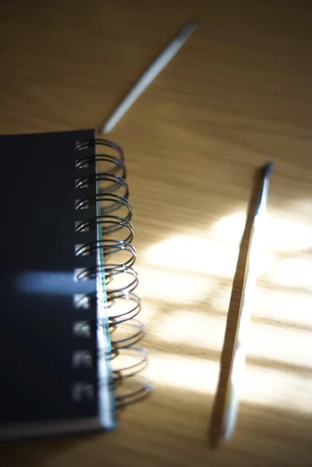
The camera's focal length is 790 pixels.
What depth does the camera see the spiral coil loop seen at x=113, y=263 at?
In this image, the depth of the spiral coil loop seen at x=113, y=263 is roughly 42.0 centimeters.

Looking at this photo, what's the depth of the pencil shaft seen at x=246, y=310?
The depth at the pencil shaft seen at x=246, y=310 is 39.5 centimeters.

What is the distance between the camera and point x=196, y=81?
Measured from the camera, point x=196, y=81 is 49.2 centimeters away.

